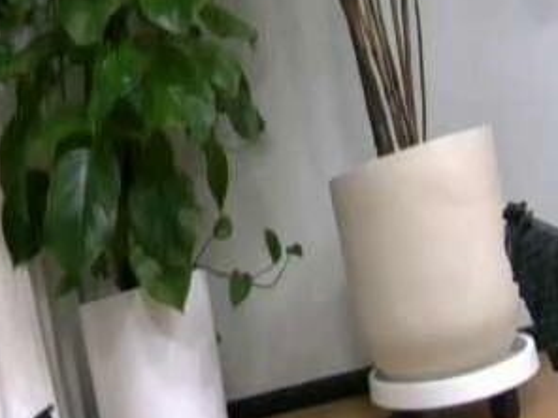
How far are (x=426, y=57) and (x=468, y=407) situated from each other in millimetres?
820

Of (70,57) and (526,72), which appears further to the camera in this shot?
(526,72)

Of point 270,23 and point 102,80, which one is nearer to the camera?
point 102,80

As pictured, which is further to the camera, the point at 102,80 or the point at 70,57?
the point at 70,57

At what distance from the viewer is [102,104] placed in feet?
4.59

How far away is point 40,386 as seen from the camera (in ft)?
5.45

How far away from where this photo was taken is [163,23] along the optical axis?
4.765ft

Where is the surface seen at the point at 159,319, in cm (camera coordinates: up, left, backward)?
(-21.6, 31.4, -157.1)

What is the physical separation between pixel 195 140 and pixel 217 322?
2.537 ft

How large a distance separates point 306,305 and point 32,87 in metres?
1.01

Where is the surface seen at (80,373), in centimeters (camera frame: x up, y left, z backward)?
(-41.2, 66.1, -195.6)

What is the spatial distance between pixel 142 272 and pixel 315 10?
0.94 meters

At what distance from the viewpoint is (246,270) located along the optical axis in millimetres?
2085

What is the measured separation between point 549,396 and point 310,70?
99.0 centimetres

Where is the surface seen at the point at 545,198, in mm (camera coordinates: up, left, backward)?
(22, -772, -1956)

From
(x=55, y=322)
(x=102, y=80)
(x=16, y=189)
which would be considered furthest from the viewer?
(x=55, y=322)

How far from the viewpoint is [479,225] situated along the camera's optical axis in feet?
4.90

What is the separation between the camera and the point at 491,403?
151.8 centimetres

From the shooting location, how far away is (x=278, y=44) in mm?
2072

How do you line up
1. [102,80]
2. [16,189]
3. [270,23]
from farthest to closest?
[270,23], [16,189], [102,80]

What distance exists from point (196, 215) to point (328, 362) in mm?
745

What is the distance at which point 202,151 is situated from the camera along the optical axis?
6.618ft

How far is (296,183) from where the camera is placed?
206.3 centimetres
